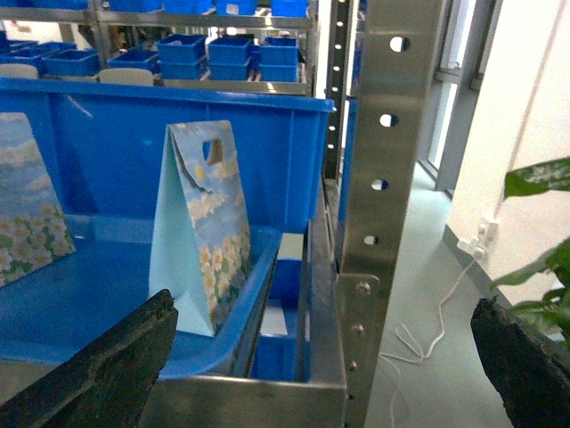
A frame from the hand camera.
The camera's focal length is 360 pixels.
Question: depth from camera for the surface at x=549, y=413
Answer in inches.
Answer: about 2.9 in

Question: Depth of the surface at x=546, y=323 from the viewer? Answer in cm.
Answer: about 89.9 cm

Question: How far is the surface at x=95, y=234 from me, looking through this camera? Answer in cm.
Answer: about 44.3 cm

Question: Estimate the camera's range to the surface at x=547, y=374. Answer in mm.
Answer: about 73 mm

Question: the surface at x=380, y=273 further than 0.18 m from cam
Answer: yep

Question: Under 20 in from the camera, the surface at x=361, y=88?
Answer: yep

